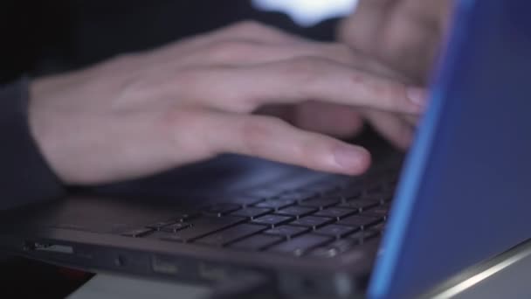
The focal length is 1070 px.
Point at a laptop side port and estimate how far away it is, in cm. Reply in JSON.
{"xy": [48, 247], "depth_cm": 45.3}
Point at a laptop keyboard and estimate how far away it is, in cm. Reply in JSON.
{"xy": [286, 217], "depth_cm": 45.0}
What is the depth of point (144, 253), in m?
0.411
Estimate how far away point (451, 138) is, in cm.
33.9
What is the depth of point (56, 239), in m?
0.450
